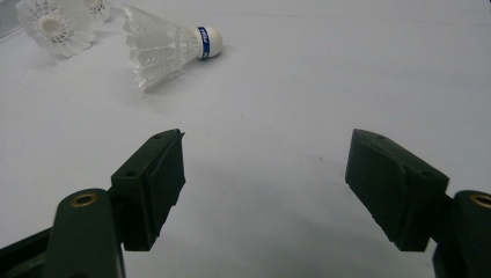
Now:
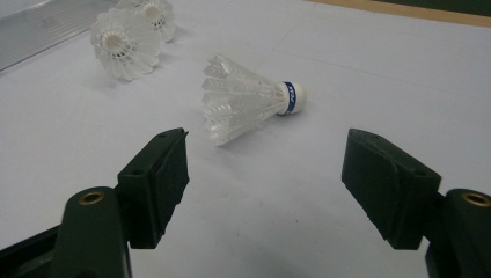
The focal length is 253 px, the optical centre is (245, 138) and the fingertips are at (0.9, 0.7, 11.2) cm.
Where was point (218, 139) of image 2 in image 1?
[144, 86]
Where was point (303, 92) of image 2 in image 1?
[218, 34]
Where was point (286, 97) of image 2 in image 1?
[200, 39]
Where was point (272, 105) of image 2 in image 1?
[189, 49]
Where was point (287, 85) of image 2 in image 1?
[200, 28]
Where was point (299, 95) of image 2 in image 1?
[212, 37]
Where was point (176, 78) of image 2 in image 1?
[112, 48]
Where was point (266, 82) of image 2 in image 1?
[180, 29]
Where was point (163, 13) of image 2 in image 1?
out of view
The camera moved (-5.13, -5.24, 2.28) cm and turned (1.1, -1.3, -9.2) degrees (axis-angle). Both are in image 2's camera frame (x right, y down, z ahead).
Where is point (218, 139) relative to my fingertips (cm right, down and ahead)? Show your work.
Match in image 1: (144, 86)
Lens distortion: small
Without the rotation = (144, 86) rotated by (-1.1, 1.3, 9.2) degrees = (160, 77)
Disparity in y = 77 - 139 = -62 px
Pixels from centre = 77 - 138 = -61 px
Depth = (focal length · move down - pixels from centre · move ahead) / disparity = (253 · (-5.24) - (-61) · 2.28) / (-62) = (-1325.72 - (-139.08)) / (-62) = -1186.64 / (-62) = 19.1 cm
Right of the camera = (x - centre x) · depth / focal length = (218 - 245) · 19.1 / 253 = -2.0 cm
Down from the camera = (y - centre y) · depth / focal length = (139 - 138) · 19.1 / 253 = 0.1 cm
Offset = (right, down, depth) - fingertips = (-2.0, 0.1, 19.1) - (0.9, 0.7, 11.2) = (-2.9, -0.6, 7.9) cm
Would the fingertips close on that exact spot? no
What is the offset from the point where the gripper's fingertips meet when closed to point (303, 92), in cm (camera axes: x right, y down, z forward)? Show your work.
Match in image 1: (218, 34)
Lens distortion: small
Without the rotation = (218, 34) rotated by (-1.1, 1.3, 9.2) degrees = (240, 37)
Disparity in x = 240 - 303 = -63 px
Pixels from centre = 240 - 245 = -5 px
Depth = (focal length · move right - pixels from centre · move ahead) / disparity = (253 · (-5.13) - (-5) · 2.28) / (-63) = (-1297.89 - (-11.4)) / (-63) = -1286.49 / (-63) = 20.4 cm
Right of the camera = (x - centre x) · depth / focal length = (303 - 245) · 20.4 / 253 = 4.7 cm
Down from the camera = (y - centre y) · depth / focal length = (92 - 138) · 20.4 / 253 = -3.7 cm
Offset = (right, down, depth) - fingertips = (4.7, -3.7, 20.4) - (0.9, 0.7, 11.2) = (3.8, -4.4, 9.2) cm
Would the fingertips close on that exact spot? no
